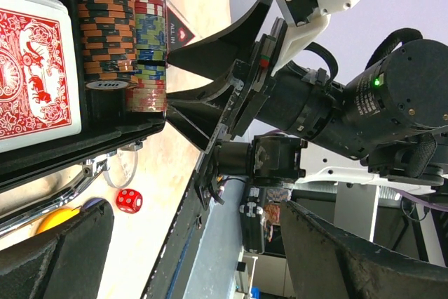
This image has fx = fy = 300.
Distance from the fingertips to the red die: 13.7 centimeters.
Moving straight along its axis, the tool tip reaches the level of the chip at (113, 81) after 8.1 centimeters.
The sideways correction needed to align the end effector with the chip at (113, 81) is 5.1 centimeters to the left.
